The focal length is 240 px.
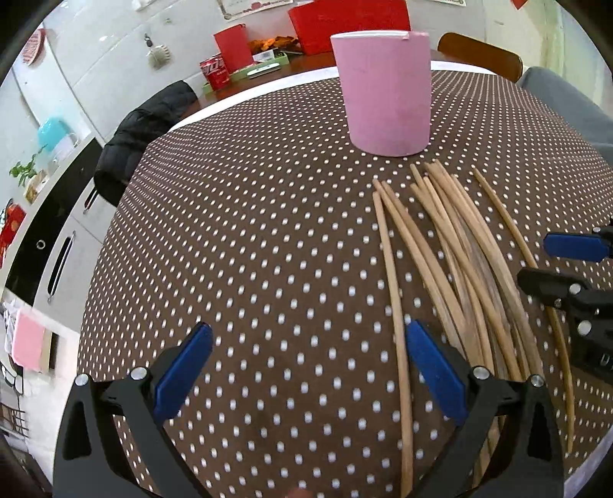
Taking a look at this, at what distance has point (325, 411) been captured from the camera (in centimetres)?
10.0

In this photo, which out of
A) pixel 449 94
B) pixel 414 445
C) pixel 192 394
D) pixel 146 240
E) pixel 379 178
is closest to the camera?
pixel 414 445

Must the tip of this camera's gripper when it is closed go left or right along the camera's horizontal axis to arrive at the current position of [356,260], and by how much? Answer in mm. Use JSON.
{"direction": "right", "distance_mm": 30}

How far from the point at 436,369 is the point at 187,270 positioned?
177 millimetres

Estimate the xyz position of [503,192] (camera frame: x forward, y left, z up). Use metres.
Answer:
(0.140, -0.160, 0.052)

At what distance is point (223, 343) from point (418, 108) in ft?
0.723

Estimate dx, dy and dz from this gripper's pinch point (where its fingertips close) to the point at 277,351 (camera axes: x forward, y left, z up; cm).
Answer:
(-0.8, 1.7, -1.8)

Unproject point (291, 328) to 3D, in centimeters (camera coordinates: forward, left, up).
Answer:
(12.8, 1.0, -4.1)

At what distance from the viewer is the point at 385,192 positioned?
161 mm

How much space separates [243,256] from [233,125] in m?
0.250

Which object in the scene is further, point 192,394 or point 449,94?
point 449,94

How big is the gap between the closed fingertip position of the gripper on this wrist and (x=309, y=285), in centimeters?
2.0

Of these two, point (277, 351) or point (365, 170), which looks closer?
point (277, 351)

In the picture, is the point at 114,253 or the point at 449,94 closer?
the point at 114,253

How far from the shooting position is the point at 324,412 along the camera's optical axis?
3.90 inches

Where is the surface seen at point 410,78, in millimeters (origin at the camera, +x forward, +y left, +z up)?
(122, -74, 128)

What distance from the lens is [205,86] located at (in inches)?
21.79

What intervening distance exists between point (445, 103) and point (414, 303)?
0.942 ft

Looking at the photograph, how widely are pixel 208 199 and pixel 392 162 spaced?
172 millimetres

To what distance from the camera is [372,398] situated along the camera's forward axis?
0.321ft

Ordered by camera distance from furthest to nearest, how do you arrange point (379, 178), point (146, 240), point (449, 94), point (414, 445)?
point (449, 94) > point (146, 240) > point (379, 178) > point (414, 445)

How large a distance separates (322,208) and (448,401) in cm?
14.4

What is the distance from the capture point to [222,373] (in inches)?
4.75

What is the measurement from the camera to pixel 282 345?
0.124 meters

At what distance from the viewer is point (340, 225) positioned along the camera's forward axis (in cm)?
15.8

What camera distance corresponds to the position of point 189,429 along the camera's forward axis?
103 millimetres

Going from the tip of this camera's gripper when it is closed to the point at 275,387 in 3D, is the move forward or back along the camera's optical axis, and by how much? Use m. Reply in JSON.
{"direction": "back", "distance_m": 0.019}
